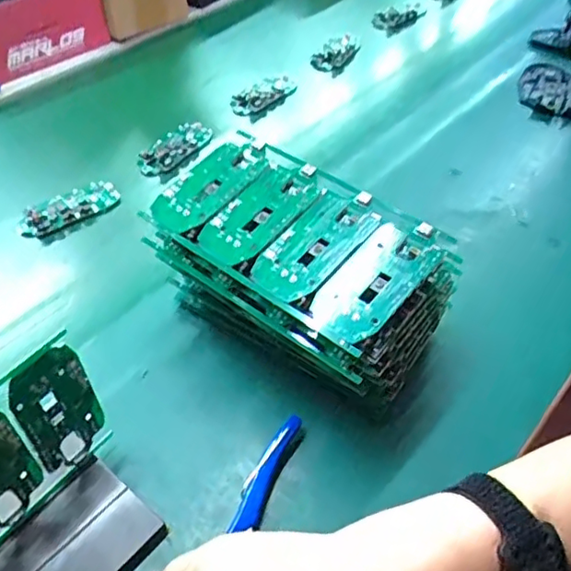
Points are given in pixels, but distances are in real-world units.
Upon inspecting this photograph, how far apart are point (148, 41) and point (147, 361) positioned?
1.802ft

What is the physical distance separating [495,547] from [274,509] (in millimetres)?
142

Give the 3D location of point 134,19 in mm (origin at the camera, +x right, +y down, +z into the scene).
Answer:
(-207, -365, 824)

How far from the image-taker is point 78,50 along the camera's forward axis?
2.583 feet

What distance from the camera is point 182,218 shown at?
1.346 feet

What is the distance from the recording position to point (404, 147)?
0.696 m

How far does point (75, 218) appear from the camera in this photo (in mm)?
563

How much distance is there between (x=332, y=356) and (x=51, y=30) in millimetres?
619

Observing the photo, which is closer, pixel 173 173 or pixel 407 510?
pixel 407 510

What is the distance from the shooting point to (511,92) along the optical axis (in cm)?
74.1

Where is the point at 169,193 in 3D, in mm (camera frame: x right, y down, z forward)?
(-83, -65, 425)

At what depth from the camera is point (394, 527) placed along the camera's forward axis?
0.303 meters

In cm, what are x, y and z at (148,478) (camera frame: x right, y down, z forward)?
(-8.9, 12.5, 38.2)

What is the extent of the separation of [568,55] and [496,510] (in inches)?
27.25

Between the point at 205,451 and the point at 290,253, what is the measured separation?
0.479ft

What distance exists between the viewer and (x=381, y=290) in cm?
36.5

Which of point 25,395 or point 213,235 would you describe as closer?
point 25,395

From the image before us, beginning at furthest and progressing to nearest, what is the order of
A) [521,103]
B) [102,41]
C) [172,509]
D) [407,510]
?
1. [102,41]
2. [521,103]
3. [172,509]
4. [407,510]

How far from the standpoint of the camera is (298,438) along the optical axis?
1.328 feet

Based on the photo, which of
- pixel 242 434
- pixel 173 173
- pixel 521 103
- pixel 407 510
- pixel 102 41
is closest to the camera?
pixel 407 510

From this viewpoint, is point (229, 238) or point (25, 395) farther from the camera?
point (229, 238)

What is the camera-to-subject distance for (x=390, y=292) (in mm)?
364

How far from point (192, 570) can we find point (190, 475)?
0.366ft
